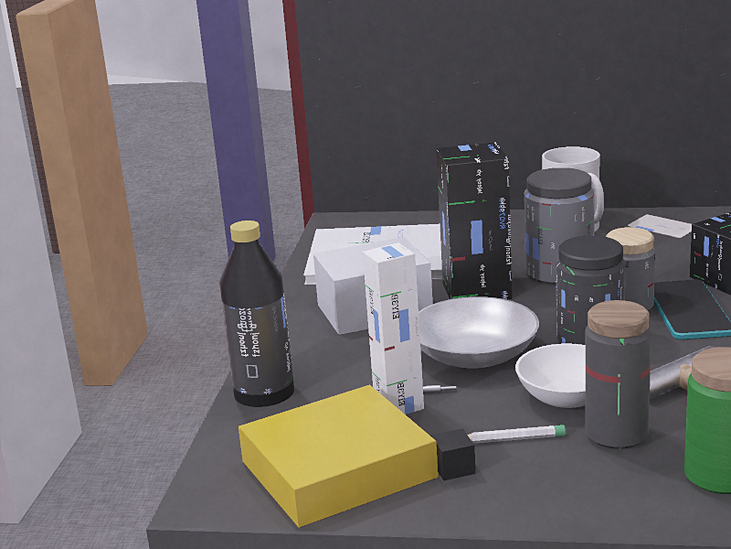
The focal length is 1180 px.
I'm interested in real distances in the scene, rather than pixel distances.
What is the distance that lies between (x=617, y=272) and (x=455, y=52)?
22.88 inches

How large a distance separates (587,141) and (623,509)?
841mm

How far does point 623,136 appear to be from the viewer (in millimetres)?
1781

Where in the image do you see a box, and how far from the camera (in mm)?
(474,220), 1448 mm

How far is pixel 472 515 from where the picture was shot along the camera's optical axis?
3.521ft

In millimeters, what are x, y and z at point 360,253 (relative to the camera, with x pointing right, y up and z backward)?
(-6, 26, -1477)

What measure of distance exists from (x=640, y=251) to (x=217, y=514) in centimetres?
60.0

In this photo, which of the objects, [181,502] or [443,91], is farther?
[443,91]

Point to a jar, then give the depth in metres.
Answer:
[617, 374], 1.120 metres

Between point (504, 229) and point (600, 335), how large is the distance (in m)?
0.362

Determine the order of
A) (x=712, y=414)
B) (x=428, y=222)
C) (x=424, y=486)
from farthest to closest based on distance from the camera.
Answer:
(x=428, y=222)
(x=424, y=486)
(x=712, y=414)

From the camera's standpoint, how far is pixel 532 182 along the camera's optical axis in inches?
58.92

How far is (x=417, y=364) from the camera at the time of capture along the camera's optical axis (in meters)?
1.232

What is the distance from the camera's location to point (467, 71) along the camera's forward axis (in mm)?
1776

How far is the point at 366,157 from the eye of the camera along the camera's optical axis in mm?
1854

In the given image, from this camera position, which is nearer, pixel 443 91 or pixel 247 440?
pixel 247 440

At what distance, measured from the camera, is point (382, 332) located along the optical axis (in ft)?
3.942

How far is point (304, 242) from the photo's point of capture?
1.728 m

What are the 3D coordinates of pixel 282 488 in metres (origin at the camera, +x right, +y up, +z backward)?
(-0.076, -0.196, -1.088)

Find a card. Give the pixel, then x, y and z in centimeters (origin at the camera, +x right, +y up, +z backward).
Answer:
[662, 226], at (42.3, 6.8, -168.2)
